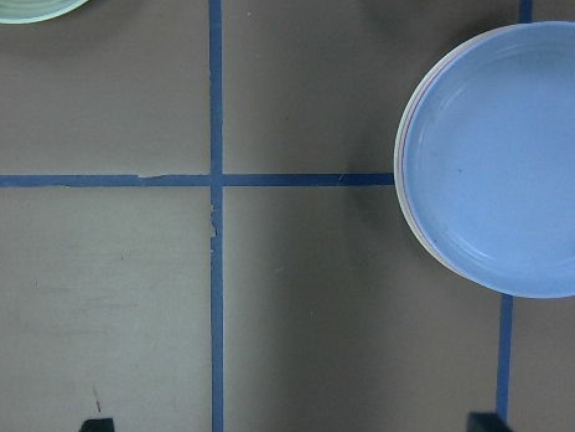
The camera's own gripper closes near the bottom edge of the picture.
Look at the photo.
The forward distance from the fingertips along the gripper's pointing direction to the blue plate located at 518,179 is 30.3 centimeters.
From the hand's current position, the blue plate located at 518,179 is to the right.
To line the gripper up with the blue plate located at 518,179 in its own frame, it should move 20.7 centimeters right and 5.9 centimeters up.
